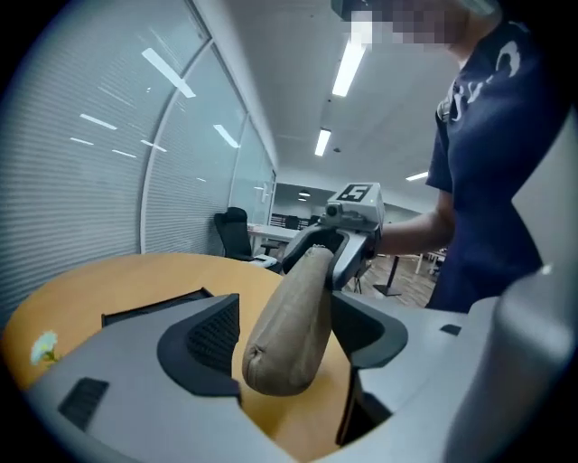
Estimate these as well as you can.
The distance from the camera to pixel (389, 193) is 435.2cm.
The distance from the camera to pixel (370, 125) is 253.2cm.
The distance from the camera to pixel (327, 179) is 445.1cm.
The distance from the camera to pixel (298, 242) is 21.1cm.
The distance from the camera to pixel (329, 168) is 440.0cm.
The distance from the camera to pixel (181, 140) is 71.4cm.
